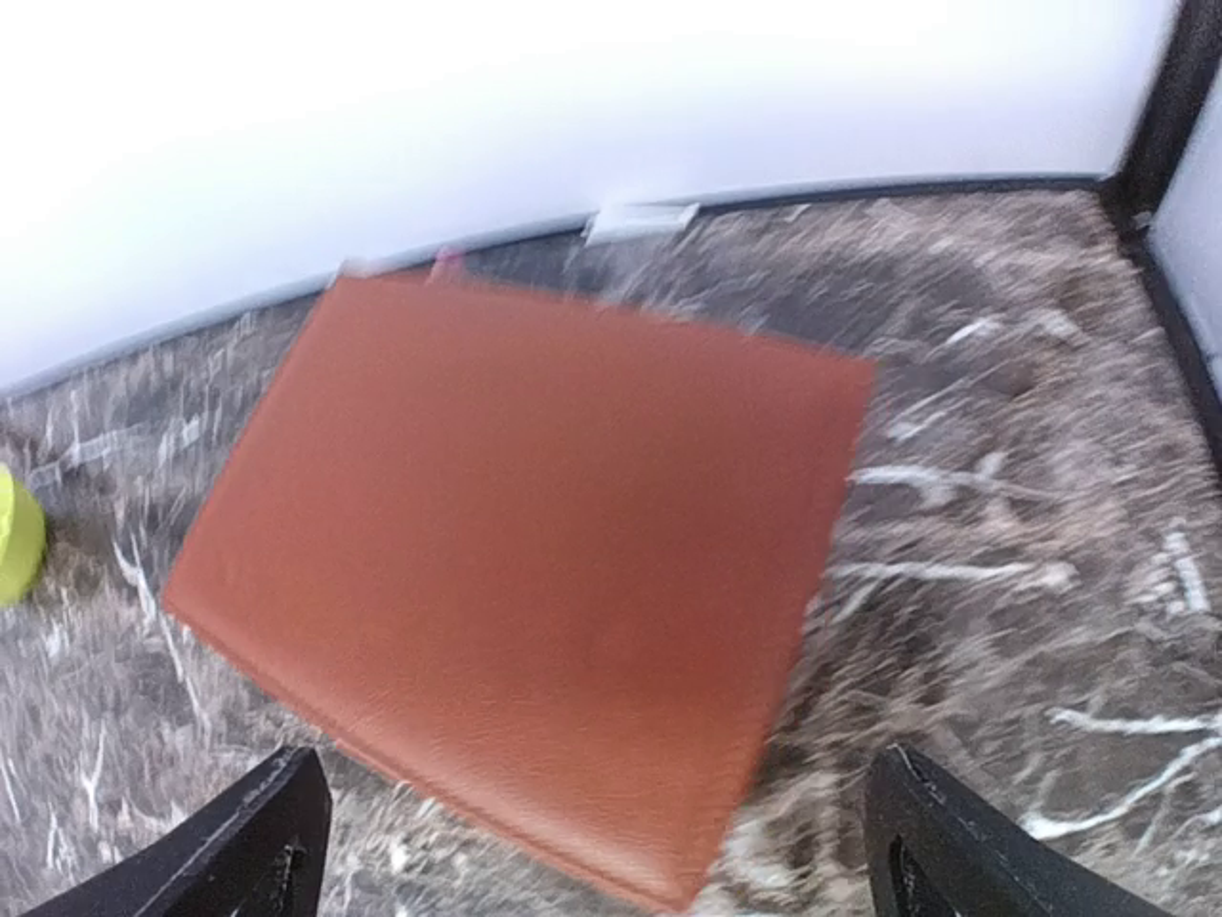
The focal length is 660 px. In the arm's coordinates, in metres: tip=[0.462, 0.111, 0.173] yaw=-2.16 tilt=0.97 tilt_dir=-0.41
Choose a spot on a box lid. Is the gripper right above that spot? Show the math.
Box lid: pixel (526, 574)
Where the gripper would land: (664, 789)
Error right in the image ≈ -0.039 m
Error up in the image ≈ 0.063 m
Image right, in the arm's axes = (cos(yaw), sin(yaw)) = (cos(-2.16), sin(-2.16)) = (-0.556, -0.831)
Image up, in the arm's axes = (-sin(yaw), cos(yaw)) = (0.831, -0.556)
Move = error right × image right + error up × image up = -0.039 × (-0.556, -0.831) + 0.063 × (0.831, -0.556) = (0.074, -0.003) m
New position = tip + move = (0.462, 0.111) + (0.074, -0.003) = (0.536, 0.108) m
Distance to move = √(0.074² + (-0.003)²) = 0.074 m
Lined up (within 0.02 m)? 0.074 ≥ 0.02, so no
